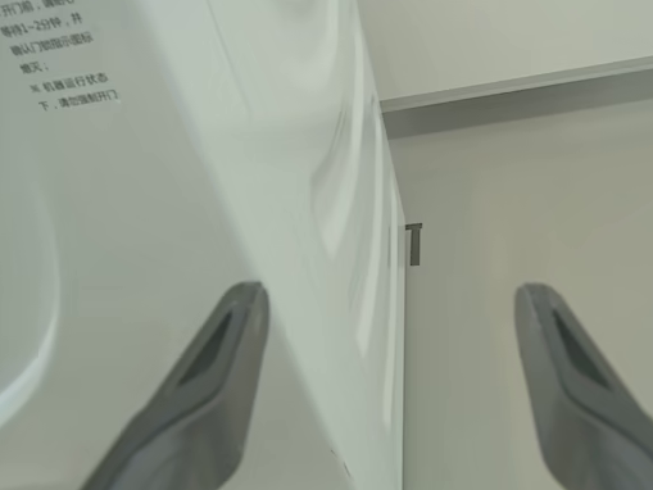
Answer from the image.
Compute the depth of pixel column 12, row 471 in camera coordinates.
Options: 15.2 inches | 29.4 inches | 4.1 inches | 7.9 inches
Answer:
15.2 inches
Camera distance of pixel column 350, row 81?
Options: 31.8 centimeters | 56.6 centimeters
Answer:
56.6 centimeters
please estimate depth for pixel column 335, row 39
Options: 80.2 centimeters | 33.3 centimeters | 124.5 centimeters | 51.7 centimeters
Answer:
51.7 centimeters
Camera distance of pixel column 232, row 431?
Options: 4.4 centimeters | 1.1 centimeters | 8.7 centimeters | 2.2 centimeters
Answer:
8.7 centimeters
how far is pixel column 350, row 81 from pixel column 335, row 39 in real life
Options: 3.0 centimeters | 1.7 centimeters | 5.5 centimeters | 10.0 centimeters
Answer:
5.5 centimeters
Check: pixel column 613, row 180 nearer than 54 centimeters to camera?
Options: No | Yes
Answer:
No
